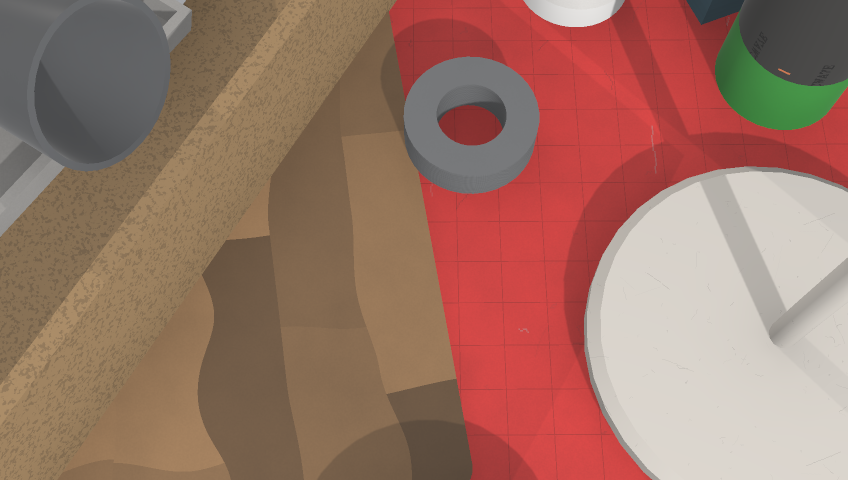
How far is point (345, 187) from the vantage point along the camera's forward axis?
0.456 m

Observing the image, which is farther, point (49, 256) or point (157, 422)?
point (49, 256)

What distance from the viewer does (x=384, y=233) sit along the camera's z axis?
447mm

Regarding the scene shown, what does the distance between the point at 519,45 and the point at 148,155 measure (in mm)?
187

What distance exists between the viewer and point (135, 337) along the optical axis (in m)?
0.407

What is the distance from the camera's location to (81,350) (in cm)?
36.9

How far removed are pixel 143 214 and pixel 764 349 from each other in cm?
25.7

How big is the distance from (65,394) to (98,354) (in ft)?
0.064

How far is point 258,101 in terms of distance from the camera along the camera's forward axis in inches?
15.96

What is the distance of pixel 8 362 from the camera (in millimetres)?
423

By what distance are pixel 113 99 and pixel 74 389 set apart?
0.386ft

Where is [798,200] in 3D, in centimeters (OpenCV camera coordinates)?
(16.6, -1.8, 43.7)

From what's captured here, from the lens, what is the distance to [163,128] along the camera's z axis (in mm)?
467

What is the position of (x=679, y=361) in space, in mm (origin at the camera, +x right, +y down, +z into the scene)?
(106, 50, 409)

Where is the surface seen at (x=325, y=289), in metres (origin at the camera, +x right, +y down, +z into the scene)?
(-0.044, 0.022, 0.437)

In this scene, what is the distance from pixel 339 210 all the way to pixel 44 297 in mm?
135

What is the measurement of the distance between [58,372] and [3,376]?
0.076 metres

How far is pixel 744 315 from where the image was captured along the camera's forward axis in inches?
16.39

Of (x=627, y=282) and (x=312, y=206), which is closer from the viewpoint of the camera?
(x=627, y=282)

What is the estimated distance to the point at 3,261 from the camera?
441 millimetres
